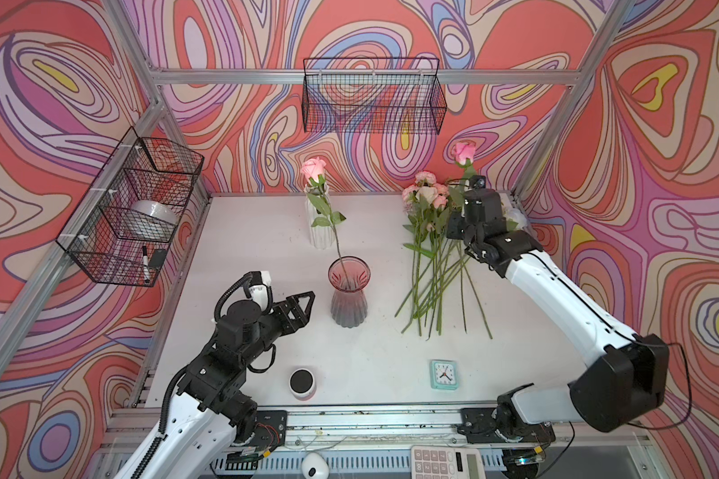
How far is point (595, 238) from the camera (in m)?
0.891
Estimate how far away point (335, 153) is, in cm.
115.4
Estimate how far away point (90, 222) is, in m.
0.660
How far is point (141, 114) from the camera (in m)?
0.899
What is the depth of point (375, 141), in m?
1.126
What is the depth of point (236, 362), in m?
0.554
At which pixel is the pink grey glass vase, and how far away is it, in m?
(348, 276), 0.820 m
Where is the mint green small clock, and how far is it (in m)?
(444, 372), 0.809 m
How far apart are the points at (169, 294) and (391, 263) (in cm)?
69.5
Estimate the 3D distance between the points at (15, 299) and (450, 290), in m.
0.959
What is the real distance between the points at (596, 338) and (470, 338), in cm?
48.5
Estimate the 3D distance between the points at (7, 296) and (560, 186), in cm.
136.1
